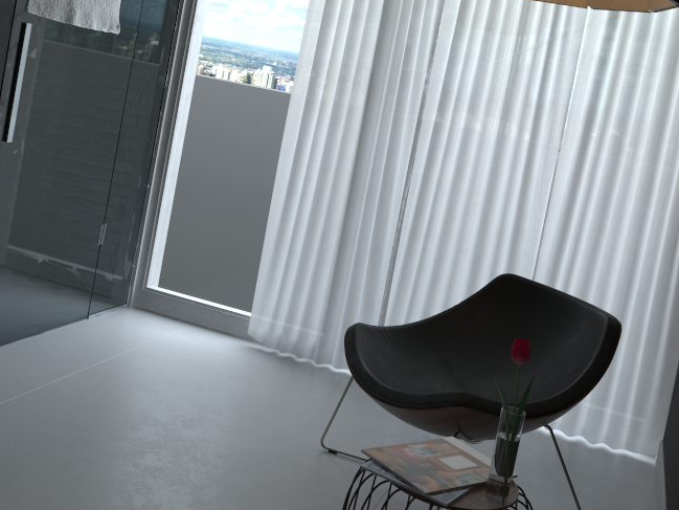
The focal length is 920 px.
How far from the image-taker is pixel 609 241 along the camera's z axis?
12.5ft

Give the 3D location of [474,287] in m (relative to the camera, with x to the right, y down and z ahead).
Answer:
(0.57, 0.14, 3.97)

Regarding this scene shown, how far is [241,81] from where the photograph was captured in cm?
436

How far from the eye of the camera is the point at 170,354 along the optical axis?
13.2ft

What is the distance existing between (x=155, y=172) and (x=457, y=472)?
273 cm

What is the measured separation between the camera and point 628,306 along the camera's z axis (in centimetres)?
380

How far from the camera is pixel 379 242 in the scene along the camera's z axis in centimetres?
409

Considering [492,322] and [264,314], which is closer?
[492,322]

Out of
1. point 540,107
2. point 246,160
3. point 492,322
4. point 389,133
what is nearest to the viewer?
point 492,322

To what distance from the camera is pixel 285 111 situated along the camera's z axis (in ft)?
14.1

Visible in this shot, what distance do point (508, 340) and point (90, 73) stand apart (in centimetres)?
200

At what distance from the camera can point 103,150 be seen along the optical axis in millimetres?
4035

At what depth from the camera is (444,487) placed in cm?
209

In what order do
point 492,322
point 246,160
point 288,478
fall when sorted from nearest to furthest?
1. point 288,478
2. point 492,322
3. point 246,160

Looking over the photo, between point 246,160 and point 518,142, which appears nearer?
point 518,142

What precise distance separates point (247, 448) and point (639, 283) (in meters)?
1.72

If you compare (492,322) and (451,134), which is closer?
(492,322)

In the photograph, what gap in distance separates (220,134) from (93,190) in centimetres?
69

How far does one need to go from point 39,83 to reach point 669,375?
108 inches

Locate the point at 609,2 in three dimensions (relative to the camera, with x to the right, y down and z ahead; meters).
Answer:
(0.65, -0.61, 2.17)

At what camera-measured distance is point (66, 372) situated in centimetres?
360

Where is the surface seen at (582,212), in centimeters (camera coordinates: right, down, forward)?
(100, -18, 380)

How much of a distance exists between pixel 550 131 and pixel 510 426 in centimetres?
201
